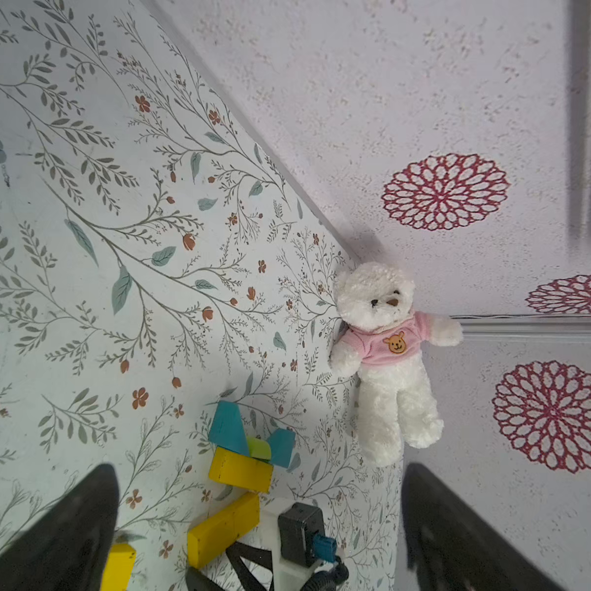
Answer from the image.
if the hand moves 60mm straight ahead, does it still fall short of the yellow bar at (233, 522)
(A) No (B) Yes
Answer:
(B) Yes
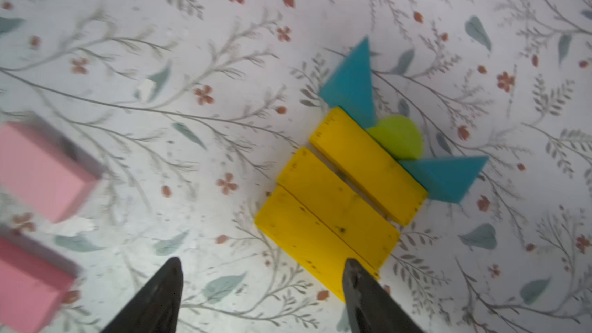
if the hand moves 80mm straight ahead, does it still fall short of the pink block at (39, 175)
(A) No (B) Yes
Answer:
(A) No
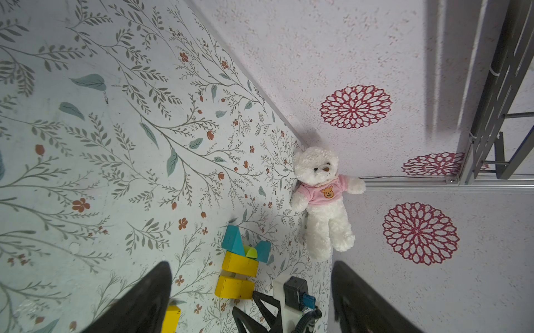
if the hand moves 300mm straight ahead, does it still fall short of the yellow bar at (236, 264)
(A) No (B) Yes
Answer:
(A) No
